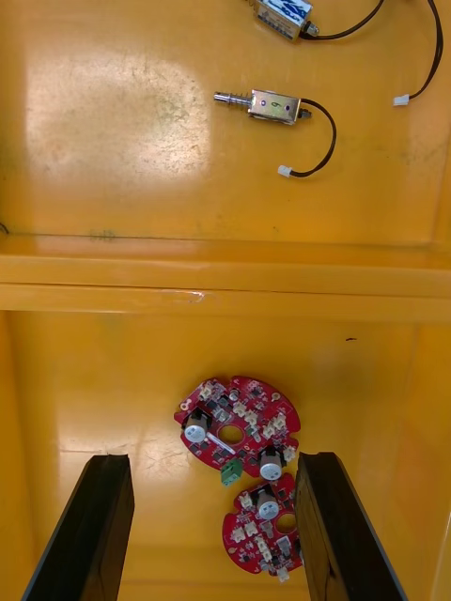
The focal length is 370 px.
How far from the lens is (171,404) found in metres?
0.286

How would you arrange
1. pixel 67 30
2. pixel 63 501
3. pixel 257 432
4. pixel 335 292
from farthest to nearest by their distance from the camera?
1. pixel 63 501
2. pixel 257 432
3. pixel 67 30
4. pixel 335 292

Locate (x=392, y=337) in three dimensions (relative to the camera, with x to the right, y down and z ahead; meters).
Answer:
(0.129, 0.034, 0.270)

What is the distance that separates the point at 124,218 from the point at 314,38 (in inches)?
6.45

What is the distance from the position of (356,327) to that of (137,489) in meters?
0.222

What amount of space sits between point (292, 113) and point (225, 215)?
7.5 cm

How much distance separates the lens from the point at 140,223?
254mm

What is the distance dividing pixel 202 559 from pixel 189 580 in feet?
0.090

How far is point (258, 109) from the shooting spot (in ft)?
0.731

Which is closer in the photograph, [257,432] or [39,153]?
[39,153]

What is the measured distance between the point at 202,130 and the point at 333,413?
0.747 ft

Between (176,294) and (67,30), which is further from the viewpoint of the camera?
(67,30)

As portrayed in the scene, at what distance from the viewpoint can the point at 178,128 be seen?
0.239 metres

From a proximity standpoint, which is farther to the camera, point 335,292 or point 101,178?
point 101,178

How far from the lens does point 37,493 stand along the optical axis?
311mm

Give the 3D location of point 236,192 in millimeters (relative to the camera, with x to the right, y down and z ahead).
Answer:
(13, -67, 248)

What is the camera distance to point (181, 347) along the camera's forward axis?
274 millimetres

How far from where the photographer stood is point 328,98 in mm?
233

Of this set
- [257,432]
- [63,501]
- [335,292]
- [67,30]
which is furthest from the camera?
[63,501]

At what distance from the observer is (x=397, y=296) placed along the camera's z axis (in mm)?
196

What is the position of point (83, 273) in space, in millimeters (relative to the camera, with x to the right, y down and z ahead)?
(-71, -9, 196)

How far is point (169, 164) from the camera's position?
0.244 metres

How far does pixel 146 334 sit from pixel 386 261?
6.63 inches
